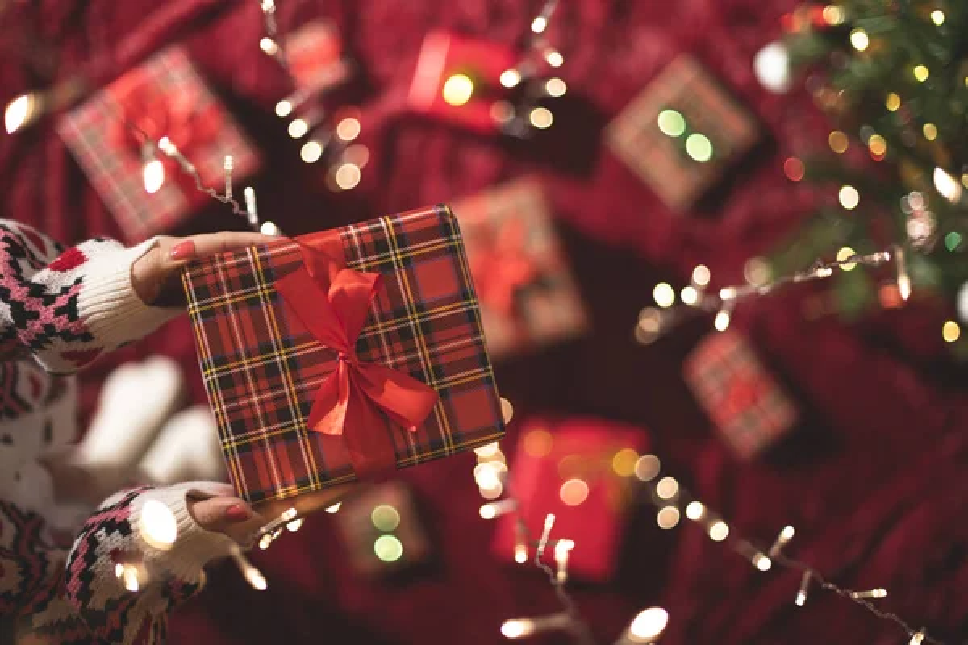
distance from the plaid wrapped present seen at column 342, row 352 to the red ribbon bow seen at column 352, row 376?
a. 0.02m
b. 0.04m
-> a. 0.02m
Measure the width of the plaid wrapped present seen at column 342, row 352 from the image.
a. 0.23m
b. 0.36m
-> a. 0.23m
Range to the plaid wrapped present seen at column 342, row 352?
a. 2.14m
b. 1.08m
-> b. 1.08m
So how long's the red ribbon bow seen at column 352, row 376?
a. 0.05m
b. 0.19m
c. 0.10m
-> b. 0.19m
Camera-to-red ribbon bow seen at column 352, row 376 range?
a. 0.74m
b. 1.58m
c. 1.08m
-> c. 1.08m
